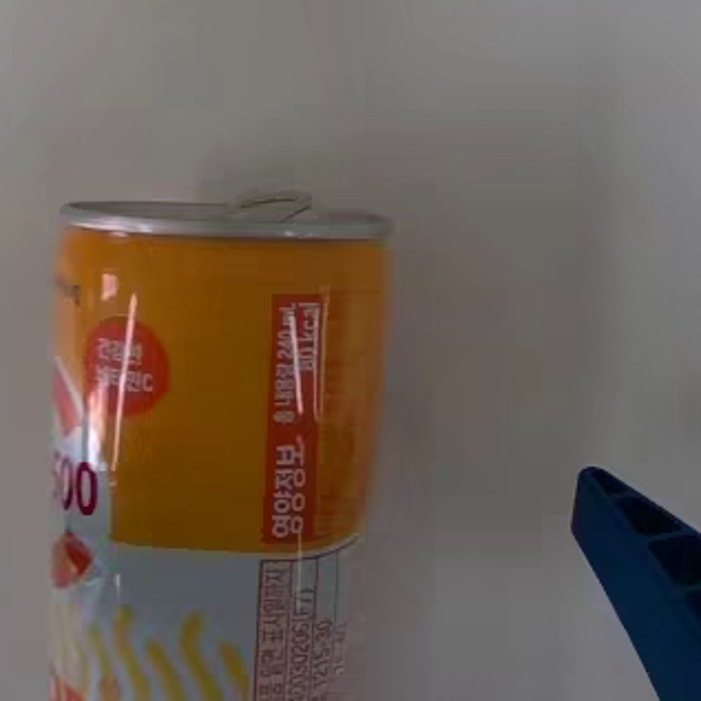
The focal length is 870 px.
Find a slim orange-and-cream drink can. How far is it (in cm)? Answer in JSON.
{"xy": [217, 516], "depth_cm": 11.8}
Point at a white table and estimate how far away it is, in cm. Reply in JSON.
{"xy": [613, 93], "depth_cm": 15.5}
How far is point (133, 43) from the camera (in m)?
0.164
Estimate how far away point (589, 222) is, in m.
0.157
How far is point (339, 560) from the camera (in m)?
0.124
